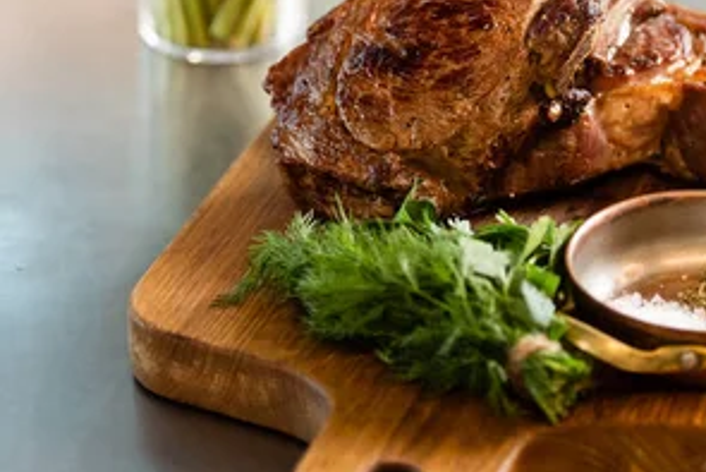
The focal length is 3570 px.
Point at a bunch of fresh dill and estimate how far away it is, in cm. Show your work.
Pixel: (431, 298)
Edges: (250, 250), (589, 365)
Span in pixels = sqrt((589 - 250)^2 + (365 - 250)^2) = 358 px
Real span ≈ 14.2 cm
Distance from the camera = focal length * real span / span in pixels = 3570 * 14.2 / 358 = 141.6 cm
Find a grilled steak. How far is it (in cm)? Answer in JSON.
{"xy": [520, 75], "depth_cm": 149.3}
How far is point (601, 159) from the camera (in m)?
1.512
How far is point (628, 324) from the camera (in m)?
1.403
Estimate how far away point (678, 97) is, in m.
1.520
